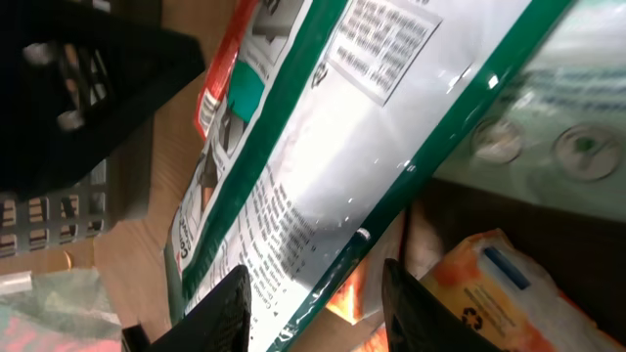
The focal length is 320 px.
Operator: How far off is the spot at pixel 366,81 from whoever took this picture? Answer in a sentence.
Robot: The depth is 8 centimeters.
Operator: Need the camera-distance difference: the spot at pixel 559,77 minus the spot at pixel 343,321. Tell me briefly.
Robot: Looks like -8 centimeters.
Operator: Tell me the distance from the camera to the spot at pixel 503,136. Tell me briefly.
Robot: Approximately 8 centimeters.
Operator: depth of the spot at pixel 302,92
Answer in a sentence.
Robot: The spot at pixel 302,92 sits about 10 centimeters away.
